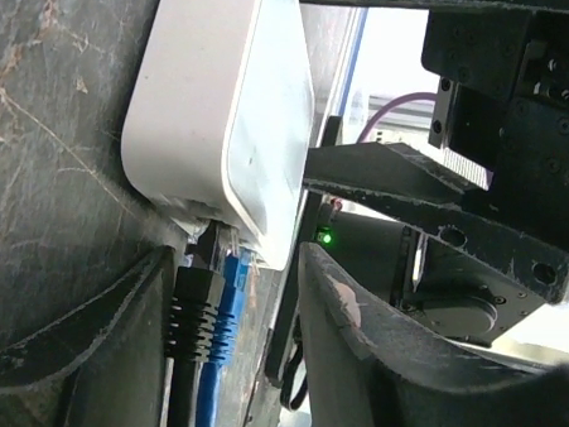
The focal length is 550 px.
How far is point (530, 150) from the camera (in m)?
0.196
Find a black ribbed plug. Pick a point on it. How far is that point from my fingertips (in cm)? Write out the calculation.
Where the fingertips would meet: pixel (231, 250), depth ~ 14.9 cm
Black ribbed plug: pixel (197, 288), depth ~ 13.9 cm
Ahead = object depth - fingertip depth = 13.9 - 14.9 = -1.0 cm
Right of the fingertips ~ -0.9 cm
Down from the fingertips ~ 0.9 cm
Straight-line distance = sqrt(ahead**2 + right**2 + down**2) = sqrt((-1.0)**2 + (-0.9)**2 + 0.9**2) = 1.6 cm
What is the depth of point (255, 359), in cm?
30.6
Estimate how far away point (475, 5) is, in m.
0.167
